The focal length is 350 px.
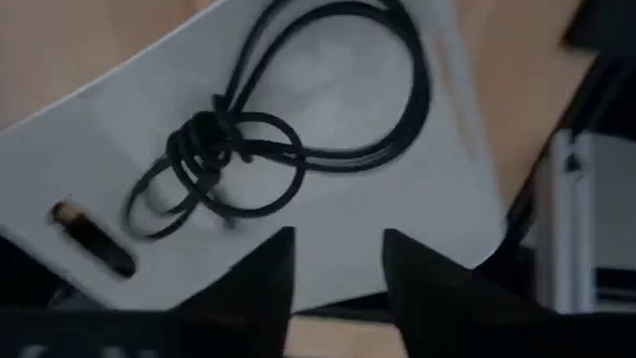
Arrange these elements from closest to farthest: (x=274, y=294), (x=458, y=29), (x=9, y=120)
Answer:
(x=274, y=294) → (x=458, y=29) → (x=9, y=120)

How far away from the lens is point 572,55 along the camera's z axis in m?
0.182

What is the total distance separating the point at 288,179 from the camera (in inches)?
8.90

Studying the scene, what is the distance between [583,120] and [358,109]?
0.436 feet

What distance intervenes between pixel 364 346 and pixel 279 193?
0.709 ft

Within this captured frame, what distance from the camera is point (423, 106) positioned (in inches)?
7.60

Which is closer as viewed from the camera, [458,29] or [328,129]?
[458,29]

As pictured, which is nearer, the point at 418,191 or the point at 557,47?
the point at 557,47

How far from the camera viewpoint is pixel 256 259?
80 mm

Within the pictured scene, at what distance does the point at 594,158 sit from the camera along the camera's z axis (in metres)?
0.218

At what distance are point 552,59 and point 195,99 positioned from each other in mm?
194

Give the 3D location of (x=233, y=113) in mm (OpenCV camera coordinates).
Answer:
(-46, -36, 189)

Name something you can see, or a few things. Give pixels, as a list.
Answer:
- plain black cable [219, 141]

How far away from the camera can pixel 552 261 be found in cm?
19.2

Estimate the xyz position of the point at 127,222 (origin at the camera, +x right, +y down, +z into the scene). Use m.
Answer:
(-0.140, 0.032, 0.249)

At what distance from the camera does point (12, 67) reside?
0.186m

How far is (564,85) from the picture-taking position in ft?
0.629

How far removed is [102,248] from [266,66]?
0.182 meters
